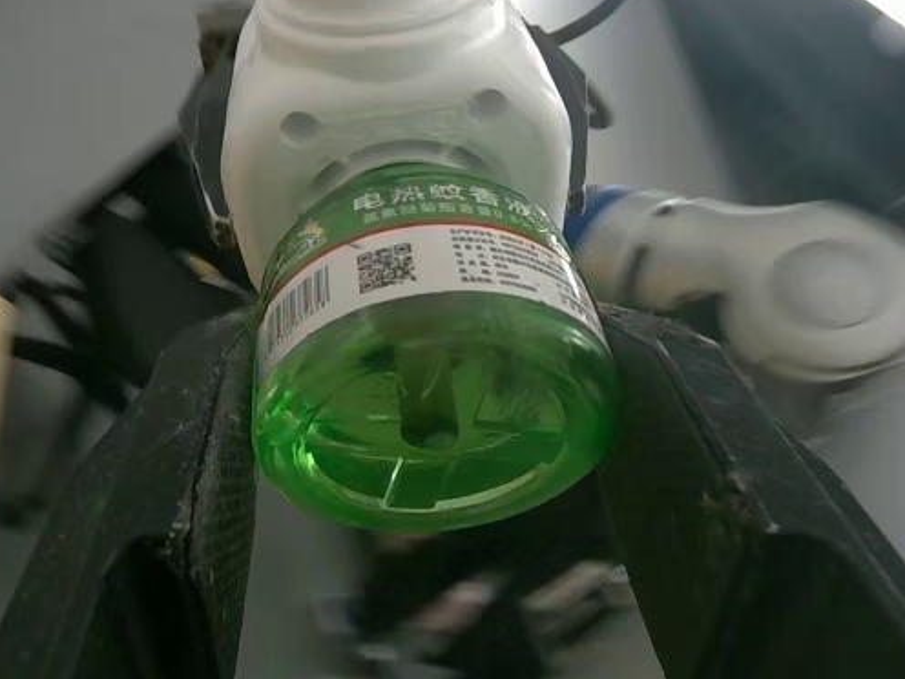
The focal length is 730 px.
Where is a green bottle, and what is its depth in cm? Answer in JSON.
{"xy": [435, 371], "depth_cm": 7.7}
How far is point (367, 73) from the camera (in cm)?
10.2
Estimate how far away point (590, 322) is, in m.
0.08
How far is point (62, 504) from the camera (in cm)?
6.5
